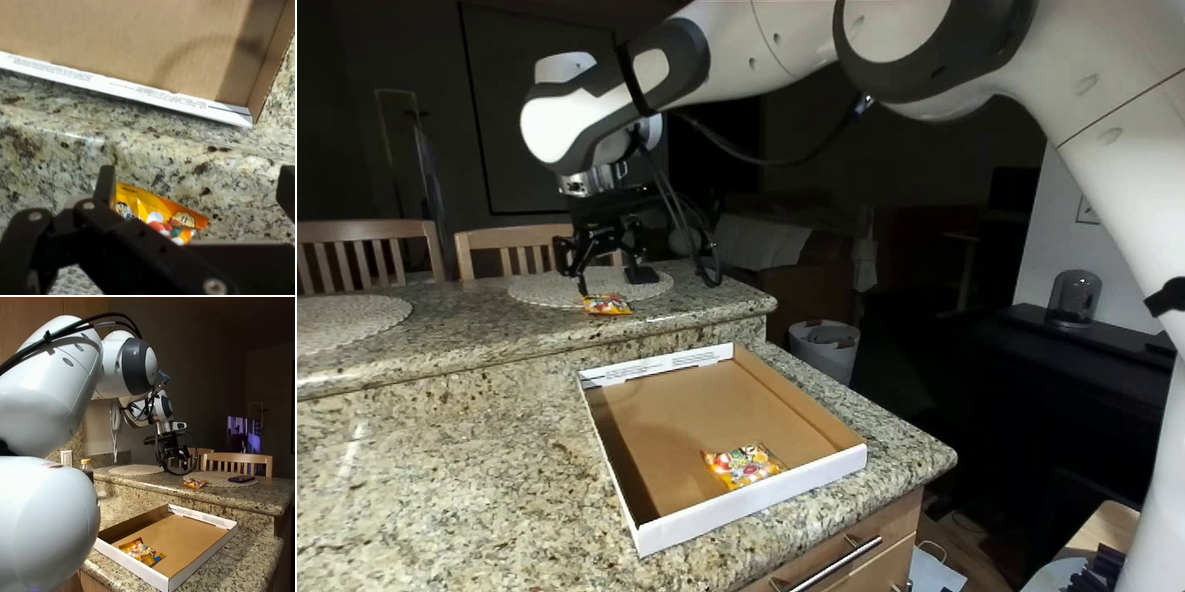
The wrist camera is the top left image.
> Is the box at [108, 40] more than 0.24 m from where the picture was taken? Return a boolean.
true
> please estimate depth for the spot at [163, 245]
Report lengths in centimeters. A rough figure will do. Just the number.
9
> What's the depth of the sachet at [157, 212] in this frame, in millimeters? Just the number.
266
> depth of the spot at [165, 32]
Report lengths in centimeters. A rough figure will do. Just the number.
31
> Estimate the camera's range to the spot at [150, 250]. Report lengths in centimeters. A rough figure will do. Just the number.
8
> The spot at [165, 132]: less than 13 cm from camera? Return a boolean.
false
